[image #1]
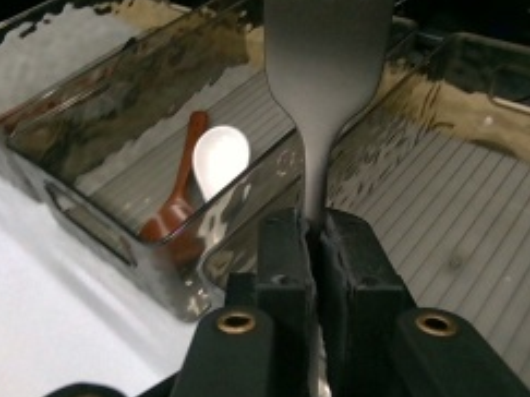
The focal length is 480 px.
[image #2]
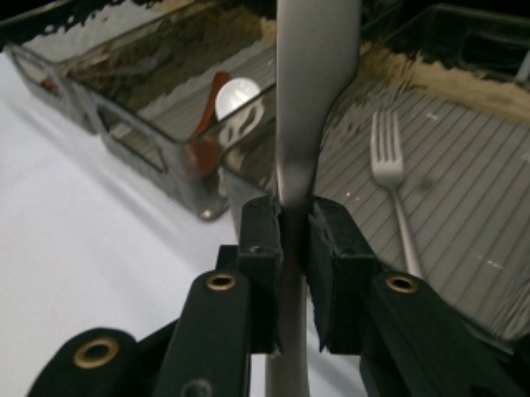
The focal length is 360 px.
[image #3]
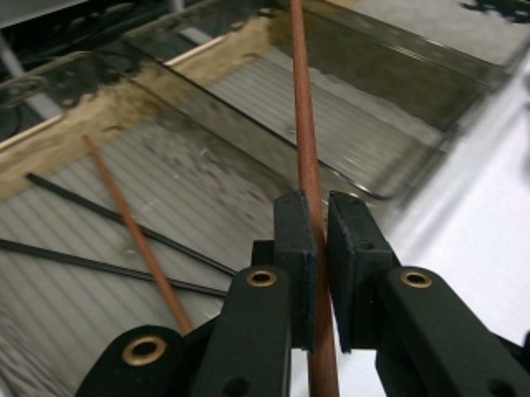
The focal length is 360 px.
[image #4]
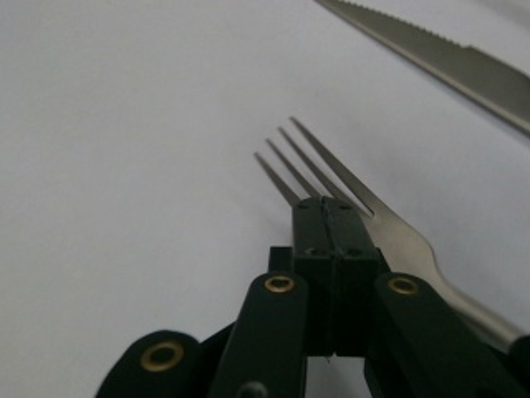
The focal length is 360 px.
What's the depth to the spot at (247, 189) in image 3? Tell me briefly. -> Looks like 244 mm.
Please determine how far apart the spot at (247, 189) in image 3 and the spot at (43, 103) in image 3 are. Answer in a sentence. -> I'd say 181 mm.
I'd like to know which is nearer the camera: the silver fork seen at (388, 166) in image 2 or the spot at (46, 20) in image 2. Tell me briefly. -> The silver fork seen at (388, 166) in image 2, I think.
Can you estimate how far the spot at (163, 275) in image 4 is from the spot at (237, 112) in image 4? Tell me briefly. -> approx 67 mm
